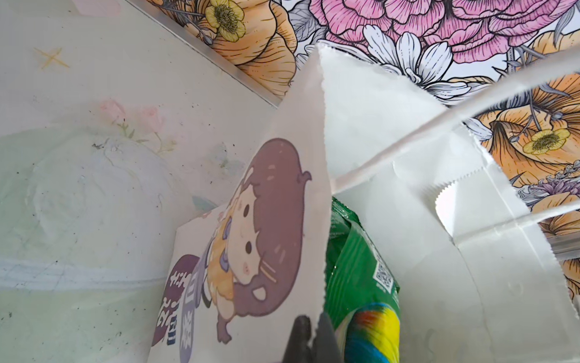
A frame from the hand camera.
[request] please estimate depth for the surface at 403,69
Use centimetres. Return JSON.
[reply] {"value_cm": 41.9}
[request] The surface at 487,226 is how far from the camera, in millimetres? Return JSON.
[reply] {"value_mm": 198}
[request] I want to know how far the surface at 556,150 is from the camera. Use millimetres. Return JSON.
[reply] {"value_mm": 479}
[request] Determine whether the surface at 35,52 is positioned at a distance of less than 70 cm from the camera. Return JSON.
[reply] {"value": true}
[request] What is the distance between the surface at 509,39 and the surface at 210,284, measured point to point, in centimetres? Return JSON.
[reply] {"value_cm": 43.6}
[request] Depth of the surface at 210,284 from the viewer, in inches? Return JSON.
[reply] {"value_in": 6.3}
